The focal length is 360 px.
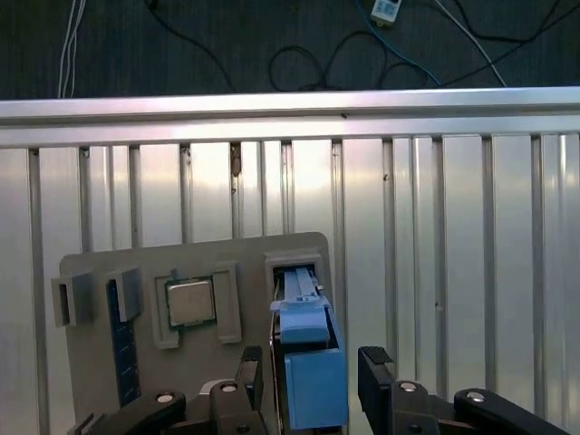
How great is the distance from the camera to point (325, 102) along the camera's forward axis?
28.0 cm

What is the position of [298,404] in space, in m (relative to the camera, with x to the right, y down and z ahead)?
(0.003, 0.063, 0.123)

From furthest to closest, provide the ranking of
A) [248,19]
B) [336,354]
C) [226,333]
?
[248,19] → [226,333] → [336,354]

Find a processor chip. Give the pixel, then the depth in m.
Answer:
[190, 304], 0.265 m

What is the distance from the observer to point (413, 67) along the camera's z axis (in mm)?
1120

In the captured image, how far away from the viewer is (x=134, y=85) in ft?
3.654

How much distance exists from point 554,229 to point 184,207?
11.68 inches

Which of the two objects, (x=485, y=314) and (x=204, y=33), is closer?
(x=485, y=314)

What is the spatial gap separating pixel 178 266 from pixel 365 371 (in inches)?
6.99

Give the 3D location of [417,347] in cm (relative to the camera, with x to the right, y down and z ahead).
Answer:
(10.3, 10.0, 28.5)

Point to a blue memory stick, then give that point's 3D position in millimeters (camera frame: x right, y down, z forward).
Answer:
[122,354], at (-120, 95, 257)

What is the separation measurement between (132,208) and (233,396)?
0.718ft

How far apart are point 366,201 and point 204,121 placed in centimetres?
14.3

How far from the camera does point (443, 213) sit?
286mm

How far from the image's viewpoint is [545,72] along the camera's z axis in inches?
44.41

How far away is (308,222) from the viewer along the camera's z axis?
0.927 feet

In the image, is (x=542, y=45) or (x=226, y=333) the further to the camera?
(x=542, y=45)

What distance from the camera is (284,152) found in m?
0.286

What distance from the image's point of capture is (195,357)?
10.80 inches
